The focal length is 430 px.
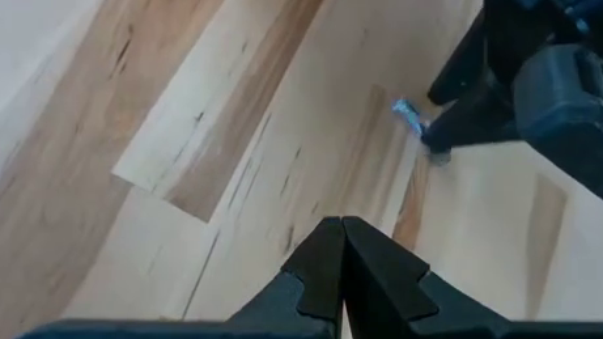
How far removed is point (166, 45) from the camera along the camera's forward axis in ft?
0.62

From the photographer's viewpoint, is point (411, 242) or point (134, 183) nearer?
point (134, 183)

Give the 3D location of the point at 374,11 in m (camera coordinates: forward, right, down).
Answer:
(0.250, 0.044, -0.094)

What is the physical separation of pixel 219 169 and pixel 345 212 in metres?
0.07

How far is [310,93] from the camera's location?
0.22 meters

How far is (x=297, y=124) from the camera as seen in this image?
21.0 centimetres

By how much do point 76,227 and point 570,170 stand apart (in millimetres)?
179

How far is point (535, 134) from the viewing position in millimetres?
136

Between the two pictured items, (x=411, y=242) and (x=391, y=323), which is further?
(x=411, y=242)

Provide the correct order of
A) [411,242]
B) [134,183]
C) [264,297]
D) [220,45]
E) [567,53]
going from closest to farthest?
[264,297] < [567,53] < [134,183] < [220,45] < [411,242]

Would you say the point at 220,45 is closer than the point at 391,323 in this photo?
No

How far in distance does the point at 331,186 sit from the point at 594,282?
20.6 centimetres

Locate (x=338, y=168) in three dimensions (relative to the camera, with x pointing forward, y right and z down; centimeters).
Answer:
(21.4, 1.9, -0.1)

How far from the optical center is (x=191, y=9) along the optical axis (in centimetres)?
20.0

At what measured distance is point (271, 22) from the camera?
8.55 inches

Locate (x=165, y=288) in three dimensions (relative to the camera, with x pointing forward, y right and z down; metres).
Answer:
(0.168, -0.054, 0.047)

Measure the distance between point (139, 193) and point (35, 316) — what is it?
5.5cm

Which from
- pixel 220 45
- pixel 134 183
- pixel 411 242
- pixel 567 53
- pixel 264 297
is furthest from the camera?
pixel 411 242

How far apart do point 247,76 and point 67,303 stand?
121 mm

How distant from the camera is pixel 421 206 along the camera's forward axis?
0.760 feet

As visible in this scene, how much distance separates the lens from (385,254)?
0.08 m

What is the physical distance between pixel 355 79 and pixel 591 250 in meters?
0.21

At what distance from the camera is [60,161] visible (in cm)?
16.2
